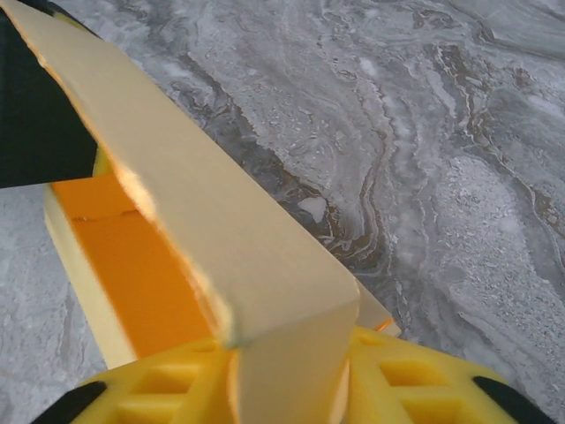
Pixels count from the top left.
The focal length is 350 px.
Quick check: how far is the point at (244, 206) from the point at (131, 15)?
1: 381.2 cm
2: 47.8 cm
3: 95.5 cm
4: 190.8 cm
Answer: 2
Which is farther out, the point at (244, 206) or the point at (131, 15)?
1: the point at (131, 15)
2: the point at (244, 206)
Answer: 1
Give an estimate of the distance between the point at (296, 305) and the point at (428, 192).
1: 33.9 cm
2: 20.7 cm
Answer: 2
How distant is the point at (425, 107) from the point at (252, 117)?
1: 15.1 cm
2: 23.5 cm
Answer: 1
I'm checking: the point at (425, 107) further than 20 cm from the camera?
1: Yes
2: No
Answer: 1
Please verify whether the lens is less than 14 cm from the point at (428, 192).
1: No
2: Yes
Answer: 1
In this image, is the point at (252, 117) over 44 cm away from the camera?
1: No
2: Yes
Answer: 1
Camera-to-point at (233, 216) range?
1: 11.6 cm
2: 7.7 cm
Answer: 2
